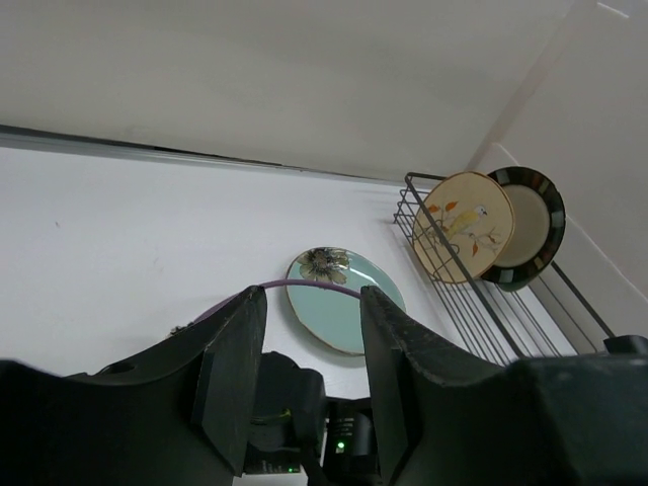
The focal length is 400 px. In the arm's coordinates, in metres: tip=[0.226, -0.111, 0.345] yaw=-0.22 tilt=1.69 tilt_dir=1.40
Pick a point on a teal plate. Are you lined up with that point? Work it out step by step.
Teal plate: pixel (327, 313)
Going straight down, the gripper lands: below the picture
Offset right in the picture ≈ 0.135 m
Offset up in the picture ≈ 0.259 m
Picture right, in the arm's axes = (cos(yaw), sin(yaw)) = (cos(-0.22), sin(-0.22)) = (0.976, -0.218)
Picture up, in the arm's axes = (-sin(yaw), cos(yaw)) = (0.218, 0.976)
Move = offset right × picture right + offset up × picture up = 0.135 × (0.976, -0.218) + 0.259 × (0.218, 0.976) = (0.188, 0.223) m
Goal = tip + move = (0.226, -0.111) + (0.188, 0.223) = (0.414, 0.112) m
Distance to move = √(0.188² + 0.223²) = 0.292 m
Lined up (within 0.02 m)? 0.292 ≥ 0.02, so no
